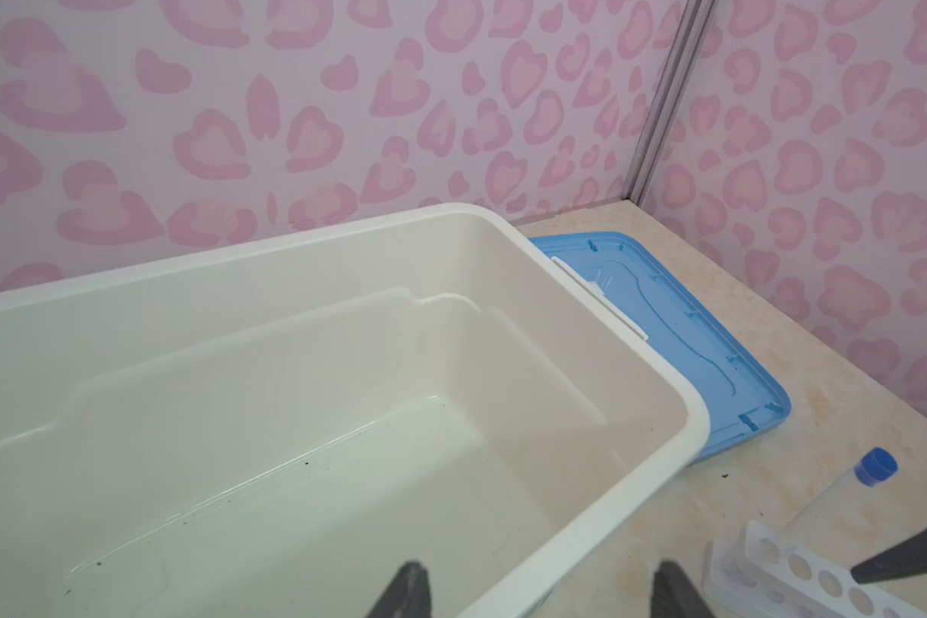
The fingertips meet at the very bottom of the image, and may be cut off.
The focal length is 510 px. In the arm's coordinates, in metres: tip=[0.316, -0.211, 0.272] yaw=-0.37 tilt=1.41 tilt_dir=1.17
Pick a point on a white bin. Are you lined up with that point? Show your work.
White bin: at (147, 465)
Where the gripper would land if lowered vertically: below the picture
Error right in the picture ~ -0.187 m
Error up in the picture ~ 0.147 m
Picture right, in the arm's axes = (cos(yaw), sin(yaw)) = (cos(-0.37), sin(-0.37)) = (0.932, -0.362)
Picture up, in the arm's axes = (-sin(yaw), cos(yaw)) = (0.362, 0.932)
Move = error right * picture right + error up * picture up = -0.187 * (0.932, -0.362) + 0.147 * (0.362, 0.932) = (-0.121, 0.205) m
New position = tip + move = (0.316, -0.211) + (-0.121, 0.205) = (0.195, -0.006) m
Distance to move = sqrt((-0.121)**2 + 0.205**2) = 0.238 m
Lined up (within 0.02 m)? 0.238 >= 0.02, so no
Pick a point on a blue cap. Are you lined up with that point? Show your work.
Blue cap: at (876, 465)
Where the gripper would land if lowered vertically: below the picture
Error right in the picture ~ 0.226 m
Error up in the picture ~ 0.135 m
Picture right, in the arm's axes = (cos(yaw), sin(yaw)) = (cos(-0.37), sin(-0.37)) = (0.932, -0.362)
Picture up, in the arm's axes = (-sin(yaw), cos(yaw)) = (0.362, 0.932)
Move = error right * picture right + error up * picture up = 0.226 * (0.932, -0.362) + 0.135 * (0.362, 0.932) = (0.260, 0.044) m
New position = tip + move = (0.316, -0.211) + (0.260, 0.044) = (0.576, -0.167) m
Distance to move = sqrt(0.260**2 + 0.044**2) = 0.264 m
Lined up (within 0.02 m)? 0.264 >= 0.02, so no
